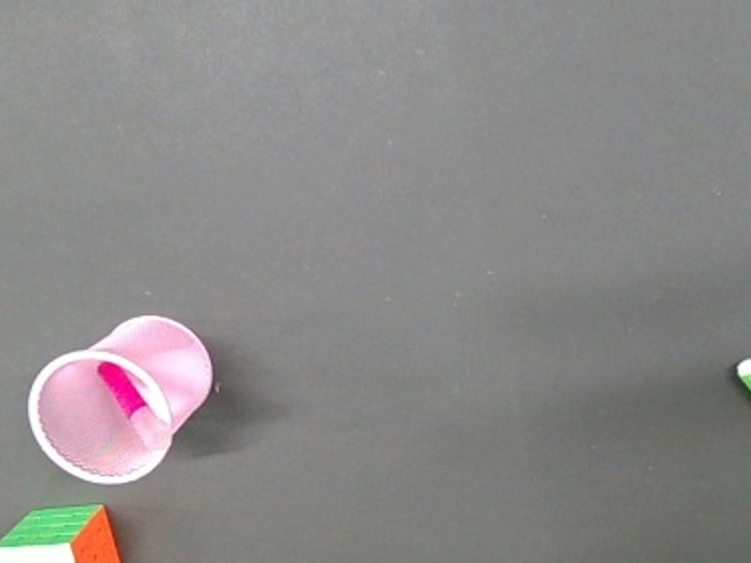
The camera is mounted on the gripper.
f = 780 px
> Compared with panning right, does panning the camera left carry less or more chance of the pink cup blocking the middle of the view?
more
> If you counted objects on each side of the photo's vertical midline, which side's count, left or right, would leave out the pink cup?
right
